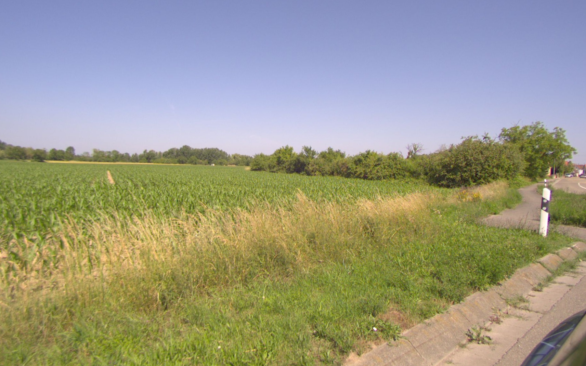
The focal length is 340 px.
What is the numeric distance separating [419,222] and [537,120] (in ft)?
214

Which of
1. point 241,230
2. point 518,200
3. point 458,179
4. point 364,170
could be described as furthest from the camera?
point 364,170

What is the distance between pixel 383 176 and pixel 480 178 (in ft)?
50.1

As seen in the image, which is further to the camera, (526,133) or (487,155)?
(526,133)

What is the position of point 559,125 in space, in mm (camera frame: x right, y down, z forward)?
(44044, -9148, 57865)

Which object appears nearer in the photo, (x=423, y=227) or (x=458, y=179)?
(x=423, y=227)

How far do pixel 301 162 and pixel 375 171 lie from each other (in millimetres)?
25114

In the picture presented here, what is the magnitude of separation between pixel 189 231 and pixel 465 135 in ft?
155

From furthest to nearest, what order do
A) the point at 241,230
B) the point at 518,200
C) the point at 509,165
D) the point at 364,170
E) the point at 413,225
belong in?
the point at 364,170
the point at 509,165
the point at 518,200
the point at 241,230
the point at 413,225

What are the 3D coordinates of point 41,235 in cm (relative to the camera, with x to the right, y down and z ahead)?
(-541, 109, 713)

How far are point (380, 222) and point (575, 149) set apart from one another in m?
63.7

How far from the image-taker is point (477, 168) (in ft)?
139

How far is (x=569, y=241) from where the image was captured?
23.6ft

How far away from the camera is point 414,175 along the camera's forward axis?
176ft

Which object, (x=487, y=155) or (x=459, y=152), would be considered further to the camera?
(x=459, y=152)

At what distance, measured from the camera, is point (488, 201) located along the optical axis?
587 inches

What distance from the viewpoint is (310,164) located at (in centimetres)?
7424

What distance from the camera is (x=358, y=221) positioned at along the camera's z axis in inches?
273

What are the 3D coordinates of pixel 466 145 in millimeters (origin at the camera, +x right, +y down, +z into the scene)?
(22314, -4644, 44690)

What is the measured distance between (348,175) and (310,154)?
16398mm

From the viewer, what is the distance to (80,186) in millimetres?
19751

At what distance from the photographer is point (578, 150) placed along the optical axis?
54.8 meters

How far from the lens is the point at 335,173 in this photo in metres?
68.0
